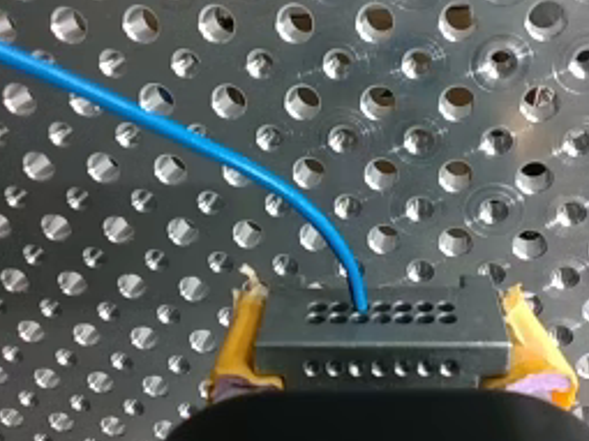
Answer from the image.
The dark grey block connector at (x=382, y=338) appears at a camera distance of 12.0 cm.
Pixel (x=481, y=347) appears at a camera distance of 11.6 cm.
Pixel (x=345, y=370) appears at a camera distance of 12.1 cm.
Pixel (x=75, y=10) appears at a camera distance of 18.5 cm.
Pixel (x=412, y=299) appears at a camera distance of 12.9 cm.
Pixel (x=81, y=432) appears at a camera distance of 26.3 cm.
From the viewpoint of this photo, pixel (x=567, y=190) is 17.4 cm away.
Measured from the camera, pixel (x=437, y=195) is 18.4 cm away.
